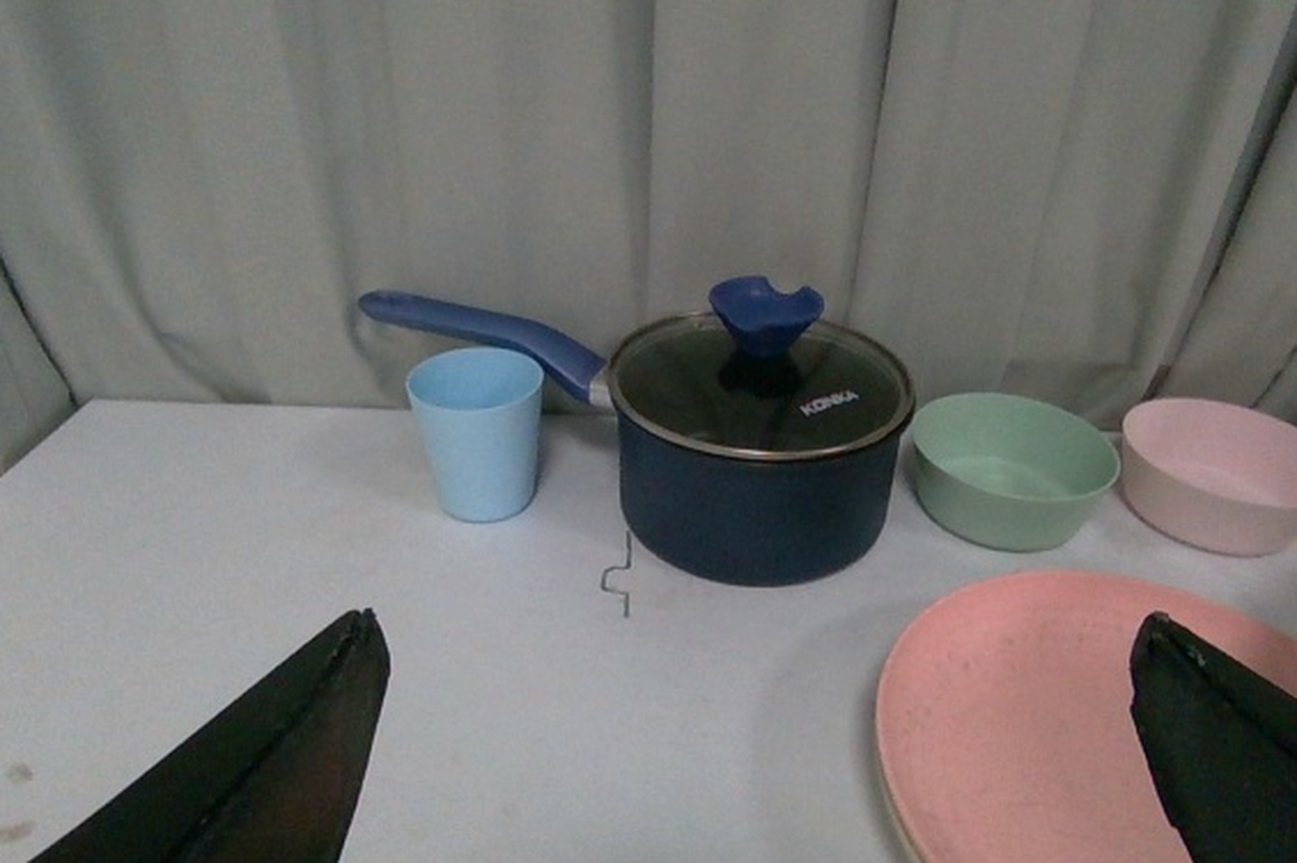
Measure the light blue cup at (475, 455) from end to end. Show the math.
Actual span ≈ 10.2 cm
Edge pixels: (475, 347), (475, 519)
Span in the image = 519 - 347 = 172 px
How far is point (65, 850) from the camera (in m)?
0.066
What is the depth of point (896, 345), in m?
0.589
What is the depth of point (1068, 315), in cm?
58.5
